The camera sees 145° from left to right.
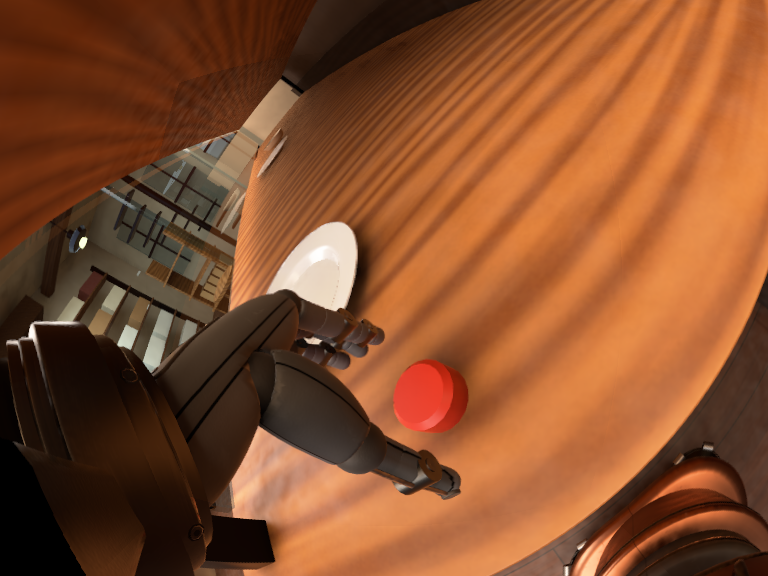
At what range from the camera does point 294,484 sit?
9.19 inches

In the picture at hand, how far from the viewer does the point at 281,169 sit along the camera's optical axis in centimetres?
101.8

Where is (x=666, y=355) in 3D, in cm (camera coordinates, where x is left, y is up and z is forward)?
(-13.3, -3.2, 9.6)

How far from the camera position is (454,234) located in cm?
23.7

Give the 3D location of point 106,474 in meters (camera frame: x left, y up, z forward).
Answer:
(0.034, -0.023, 0.021)

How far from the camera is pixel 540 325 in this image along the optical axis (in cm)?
15.4

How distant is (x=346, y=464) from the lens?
0.267 ft

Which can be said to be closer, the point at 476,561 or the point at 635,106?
the point at 476,561

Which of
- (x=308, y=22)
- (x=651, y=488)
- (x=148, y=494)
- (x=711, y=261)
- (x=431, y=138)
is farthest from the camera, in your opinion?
(x=308, y=22)

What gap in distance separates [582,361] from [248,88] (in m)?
1.980

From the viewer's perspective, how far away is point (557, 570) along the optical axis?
55.4 centimetres

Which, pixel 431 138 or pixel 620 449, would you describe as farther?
pixel 431 138

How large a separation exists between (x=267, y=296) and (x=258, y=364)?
3.8cm

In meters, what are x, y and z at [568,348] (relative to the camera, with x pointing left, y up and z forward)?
(-0.097, -0.032, 0.137)

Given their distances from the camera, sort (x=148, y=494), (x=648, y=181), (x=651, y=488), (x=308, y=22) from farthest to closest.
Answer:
(x=308, y=22) → (x=651, y=488) → (x=648, y=181) → (x=148, y=494)

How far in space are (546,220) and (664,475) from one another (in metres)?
0.763

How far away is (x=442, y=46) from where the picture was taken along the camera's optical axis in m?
0.503

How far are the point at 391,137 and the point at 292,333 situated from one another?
406 mm

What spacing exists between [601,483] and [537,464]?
0.035m

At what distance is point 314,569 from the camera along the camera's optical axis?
168 mm

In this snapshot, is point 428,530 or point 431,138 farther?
point 431,138

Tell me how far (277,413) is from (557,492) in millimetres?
133

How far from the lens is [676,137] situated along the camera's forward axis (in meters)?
0.118
